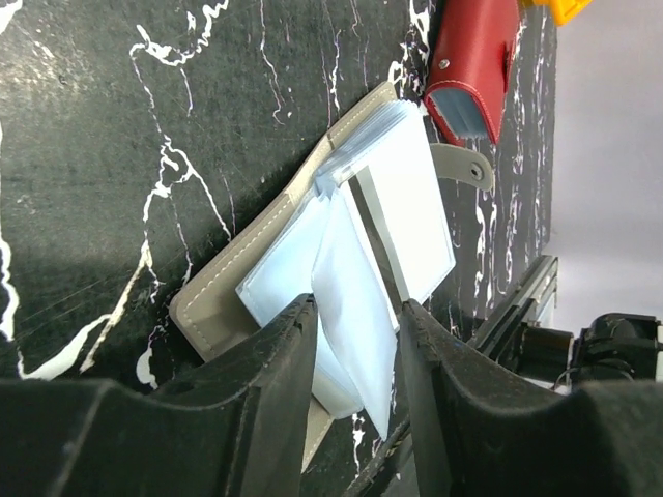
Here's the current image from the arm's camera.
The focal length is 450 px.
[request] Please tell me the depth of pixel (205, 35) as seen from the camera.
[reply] 0.14m.
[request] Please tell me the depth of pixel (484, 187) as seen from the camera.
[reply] 0.23m.
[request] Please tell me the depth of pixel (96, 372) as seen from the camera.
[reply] 0.12m.
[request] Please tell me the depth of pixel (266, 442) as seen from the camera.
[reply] 0.08m.
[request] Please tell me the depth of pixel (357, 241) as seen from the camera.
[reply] 0.18m.
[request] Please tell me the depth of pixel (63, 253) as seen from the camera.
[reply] 0.11m.
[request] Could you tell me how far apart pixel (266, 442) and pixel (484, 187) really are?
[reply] 0.19m.
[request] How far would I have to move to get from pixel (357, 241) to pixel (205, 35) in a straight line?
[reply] 0.09m.
